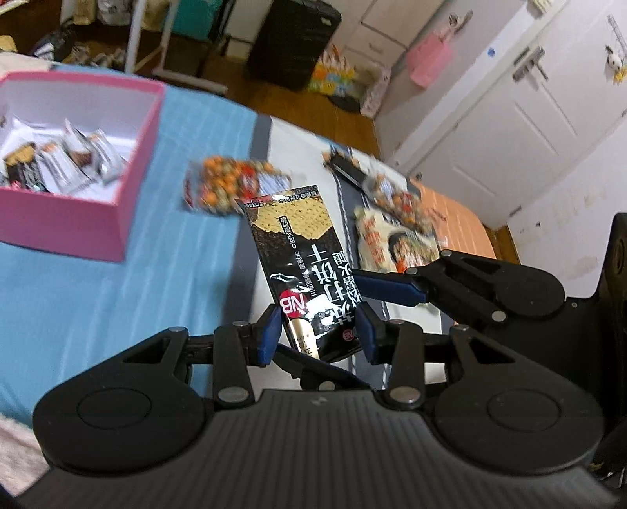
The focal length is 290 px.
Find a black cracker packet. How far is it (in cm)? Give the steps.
Position in the image: (305, 266)
Edge pixels: (269, 287), (347, 260)
Span in the image = √((347 - 269)² + (287 - 260)²) = 83 px
Real span ≈ 5.2 cm
Depth = focal length · real span / span in the image = 290 · 5.2 / 83 = 18.2 cm
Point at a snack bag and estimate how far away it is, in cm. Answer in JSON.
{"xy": [388, 246], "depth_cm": 40.6}
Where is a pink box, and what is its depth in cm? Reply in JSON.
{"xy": [81, 227], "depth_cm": 21.0}
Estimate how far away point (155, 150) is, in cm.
37.4
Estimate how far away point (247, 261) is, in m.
0.352
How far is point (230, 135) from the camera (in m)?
0.461
